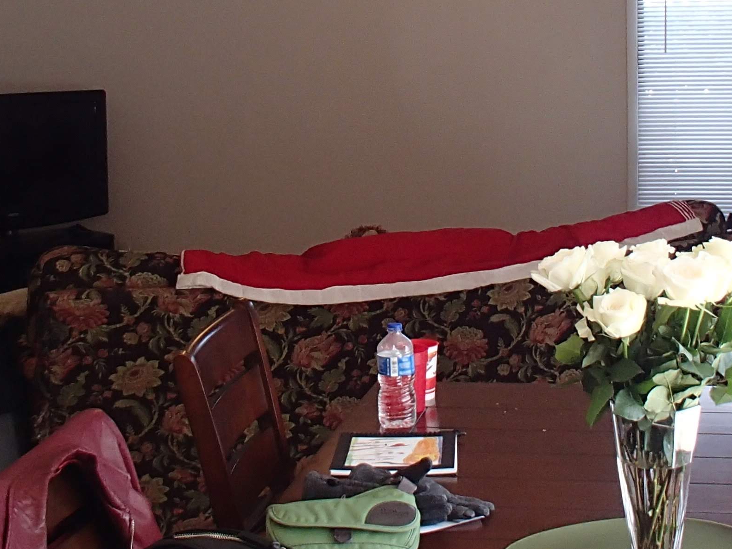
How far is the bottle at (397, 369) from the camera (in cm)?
279.6
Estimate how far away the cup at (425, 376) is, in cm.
296.5
